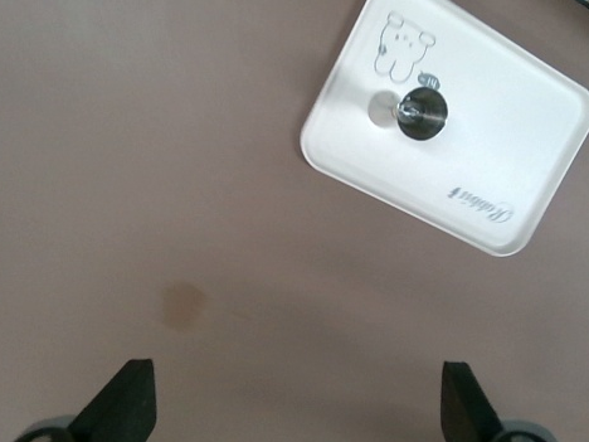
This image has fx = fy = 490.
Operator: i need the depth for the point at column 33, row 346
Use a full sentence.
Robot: Relative to the camera, the point at column 33, row 346 sits at a depth of 55.7 centimeters.
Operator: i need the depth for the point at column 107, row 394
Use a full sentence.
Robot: Relative to the camera, the point at column 107, row 394 sits at a depth of 13.2 centimeters.
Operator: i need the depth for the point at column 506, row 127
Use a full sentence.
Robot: Relative to the camera, the point at column 506, row 127 sits at a depth of 55.1 centimeters.
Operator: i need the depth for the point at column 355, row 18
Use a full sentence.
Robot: Relative to the camera, the point at column 355, row 18 sits at a depth of 50.3 centimeters.
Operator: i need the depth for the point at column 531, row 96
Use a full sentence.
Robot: Relative to the camera, the point at column 531, row 96 sits at a depth of 54.5 centimeters.
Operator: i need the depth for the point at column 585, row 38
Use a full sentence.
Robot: Relative to the camera, the point at column 585, row 38 sits at a depth of 53.3 centimeters.
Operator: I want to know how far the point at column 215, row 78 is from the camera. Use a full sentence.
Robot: By my estimate, the point at column 215, row 78 is 50.4 centimeters from the camera.
